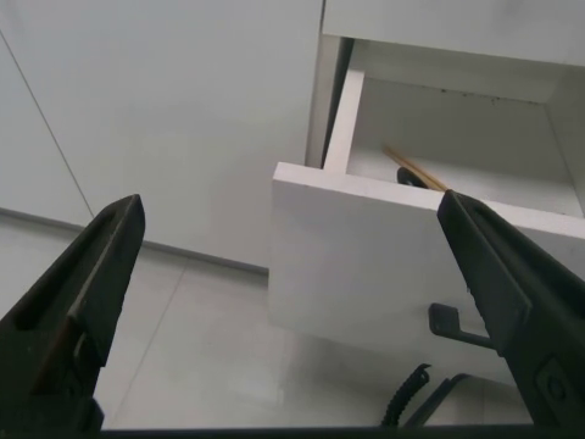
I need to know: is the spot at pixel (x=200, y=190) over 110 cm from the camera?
Nope.
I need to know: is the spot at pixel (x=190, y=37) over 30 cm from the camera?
Yep.
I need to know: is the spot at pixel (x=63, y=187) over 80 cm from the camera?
Nope.
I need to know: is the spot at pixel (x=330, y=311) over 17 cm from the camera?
Yep.
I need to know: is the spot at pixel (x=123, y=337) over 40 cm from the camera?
Yep.
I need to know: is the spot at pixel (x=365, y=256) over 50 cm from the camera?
Nope.
